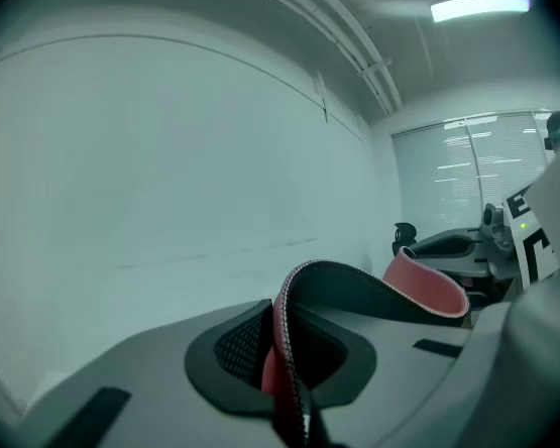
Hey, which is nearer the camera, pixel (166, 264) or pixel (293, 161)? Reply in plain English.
Of pixel (166, 264) and pixel (293, 161), the one in front from the camera's view is pixel (166, 264).
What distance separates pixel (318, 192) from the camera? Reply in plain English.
Pixel (318, 192) appears at a camera distance of 99.8 centimeters.
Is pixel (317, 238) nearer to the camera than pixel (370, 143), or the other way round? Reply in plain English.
In the comparison between pixel (370, 143) and pixel (317, 238), the closer to the camera is pixel (317, 238).
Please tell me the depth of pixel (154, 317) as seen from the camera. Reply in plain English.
Pixel (154, 317) sits 39.4 centimeters from the camera.
